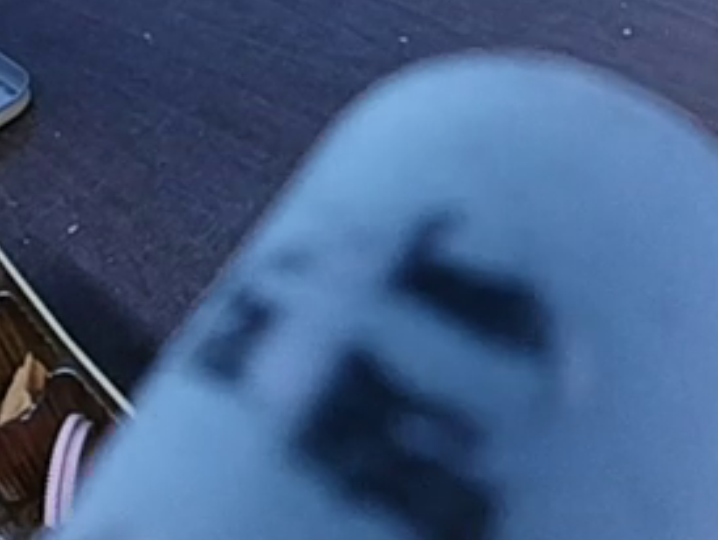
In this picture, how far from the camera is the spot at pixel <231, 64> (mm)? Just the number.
453
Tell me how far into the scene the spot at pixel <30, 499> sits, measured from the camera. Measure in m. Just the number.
0.260
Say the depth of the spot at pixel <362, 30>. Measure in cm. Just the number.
46.8
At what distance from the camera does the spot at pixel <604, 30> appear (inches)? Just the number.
18.2
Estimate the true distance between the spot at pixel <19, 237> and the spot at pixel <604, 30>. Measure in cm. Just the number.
32.0
